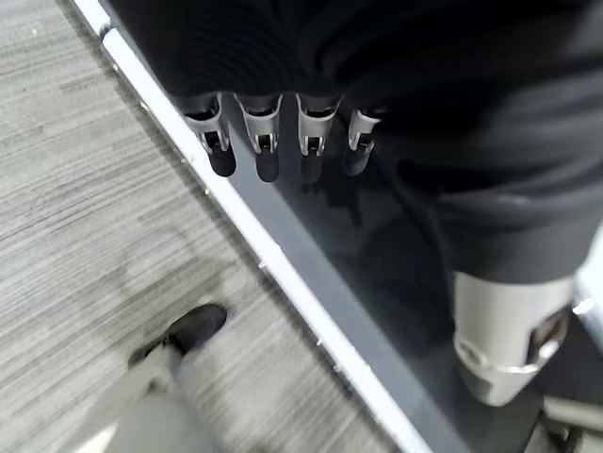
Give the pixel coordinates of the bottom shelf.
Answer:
[273, 254]

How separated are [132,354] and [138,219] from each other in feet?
0.821

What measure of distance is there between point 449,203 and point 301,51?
0.049m

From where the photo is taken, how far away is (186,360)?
0.557 metres

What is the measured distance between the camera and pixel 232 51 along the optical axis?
6.9cm

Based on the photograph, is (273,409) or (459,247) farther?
(273,409)

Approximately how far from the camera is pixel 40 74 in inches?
21.91

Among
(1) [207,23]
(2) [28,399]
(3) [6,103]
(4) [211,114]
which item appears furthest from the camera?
(3) [6,103]

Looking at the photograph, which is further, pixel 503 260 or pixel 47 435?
pixel 47 435

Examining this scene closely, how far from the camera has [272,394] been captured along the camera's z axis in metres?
0.606

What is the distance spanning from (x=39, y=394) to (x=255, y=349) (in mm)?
357

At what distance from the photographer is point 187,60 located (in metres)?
0.073

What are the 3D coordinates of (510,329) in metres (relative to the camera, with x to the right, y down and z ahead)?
(0.051, 0.022, 0.073)

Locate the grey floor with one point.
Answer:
(84, 236)

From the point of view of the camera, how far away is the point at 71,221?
1.742 feet

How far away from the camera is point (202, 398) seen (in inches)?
21.97

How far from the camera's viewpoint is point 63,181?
53.8cm

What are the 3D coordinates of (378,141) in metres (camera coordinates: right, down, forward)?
(0.020, -0.028, 0.080)

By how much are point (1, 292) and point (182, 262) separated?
0.911ft
